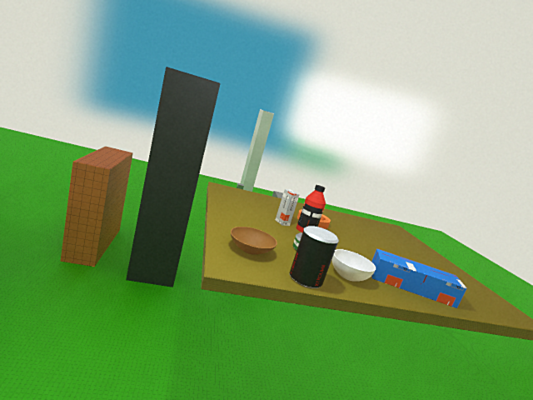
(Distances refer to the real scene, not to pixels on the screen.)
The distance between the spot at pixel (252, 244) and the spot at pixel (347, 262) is 240 mm.
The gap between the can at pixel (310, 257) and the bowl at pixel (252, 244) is 54 mm.
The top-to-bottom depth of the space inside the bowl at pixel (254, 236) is 31 mm.
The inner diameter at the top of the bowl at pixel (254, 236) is 106 mm.
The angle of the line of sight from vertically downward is 75°.
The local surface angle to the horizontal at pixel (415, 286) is 90°.
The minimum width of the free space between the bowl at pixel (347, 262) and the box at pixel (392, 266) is 21 mm.
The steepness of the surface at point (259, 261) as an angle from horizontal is 0°.
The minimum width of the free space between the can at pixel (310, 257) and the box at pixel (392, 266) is 168 mm.
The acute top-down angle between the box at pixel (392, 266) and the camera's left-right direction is 12°.
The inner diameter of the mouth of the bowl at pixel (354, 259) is 98 mm.
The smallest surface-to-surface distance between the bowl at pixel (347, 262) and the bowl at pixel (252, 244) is 135 mm.
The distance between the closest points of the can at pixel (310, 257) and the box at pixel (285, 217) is 274 mm.
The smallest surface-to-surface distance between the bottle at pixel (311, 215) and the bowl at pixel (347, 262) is 179 mm.
